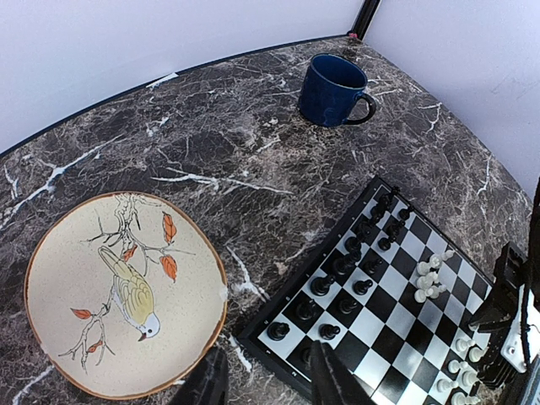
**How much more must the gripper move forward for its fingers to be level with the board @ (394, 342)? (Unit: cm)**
Around 11.6 centimetres to go.

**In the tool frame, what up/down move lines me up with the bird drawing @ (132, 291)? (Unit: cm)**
Shift 9.0 centimetres down.

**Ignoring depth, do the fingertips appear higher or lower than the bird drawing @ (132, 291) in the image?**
In the image, the fingertips appear lower than the bird drawing @ (132, 291).

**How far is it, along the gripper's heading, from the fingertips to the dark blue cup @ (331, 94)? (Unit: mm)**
Estimated 343 millimetres.

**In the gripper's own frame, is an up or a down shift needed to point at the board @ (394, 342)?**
Move the gripper down.

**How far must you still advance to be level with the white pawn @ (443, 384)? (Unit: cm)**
That'd be 7.1 centimetres.

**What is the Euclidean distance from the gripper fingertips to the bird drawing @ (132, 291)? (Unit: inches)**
Around 8.0 inches, I'd say.

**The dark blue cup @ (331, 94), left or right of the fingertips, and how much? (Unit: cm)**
9.1 centimetres right, approximately.

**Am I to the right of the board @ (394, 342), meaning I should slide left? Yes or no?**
no

